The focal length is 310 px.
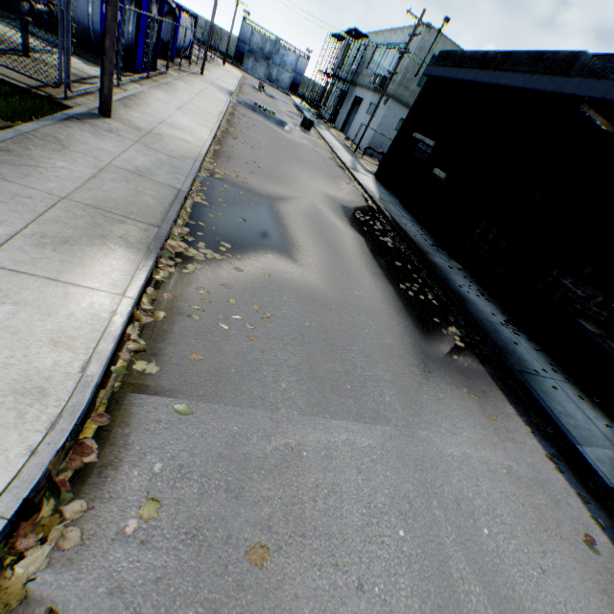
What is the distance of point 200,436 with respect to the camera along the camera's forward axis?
304cm

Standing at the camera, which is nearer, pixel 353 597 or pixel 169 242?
pixel 353 597

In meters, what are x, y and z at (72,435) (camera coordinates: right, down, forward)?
(-1.88, 1.03, 2.46)

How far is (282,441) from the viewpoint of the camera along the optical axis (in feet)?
11.1

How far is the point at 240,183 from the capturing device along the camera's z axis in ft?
29.6

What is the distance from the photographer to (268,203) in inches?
344

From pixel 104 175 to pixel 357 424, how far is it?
6.14 meters

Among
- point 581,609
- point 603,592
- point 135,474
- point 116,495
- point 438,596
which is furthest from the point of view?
point 603,592

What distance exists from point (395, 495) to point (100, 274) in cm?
438

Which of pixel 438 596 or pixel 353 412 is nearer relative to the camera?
pixel 438 596

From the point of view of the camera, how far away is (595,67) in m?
9.97

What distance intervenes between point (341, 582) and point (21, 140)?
7.90 metres

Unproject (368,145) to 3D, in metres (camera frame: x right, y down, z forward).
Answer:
(5.81, -15.19, 28.84)

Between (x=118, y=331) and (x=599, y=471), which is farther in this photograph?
(x=599, y=471)

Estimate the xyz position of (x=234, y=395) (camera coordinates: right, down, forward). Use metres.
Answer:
(-0.84, 1.03, 3.55)

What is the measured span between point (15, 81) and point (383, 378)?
413 inches

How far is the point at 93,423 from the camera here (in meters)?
2.72

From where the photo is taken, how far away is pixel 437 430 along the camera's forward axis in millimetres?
4602

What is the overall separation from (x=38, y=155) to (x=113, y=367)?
4.58m

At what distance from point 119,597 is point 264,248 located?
5.56 metres

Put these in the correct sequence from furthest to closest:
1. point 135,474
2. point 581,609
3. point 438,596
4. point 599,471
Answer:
point 599,471 → point 581,609 → point 438,596 → point 135,474

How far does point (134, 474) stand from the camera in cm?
257

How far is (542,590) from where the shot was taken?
337 centimetres
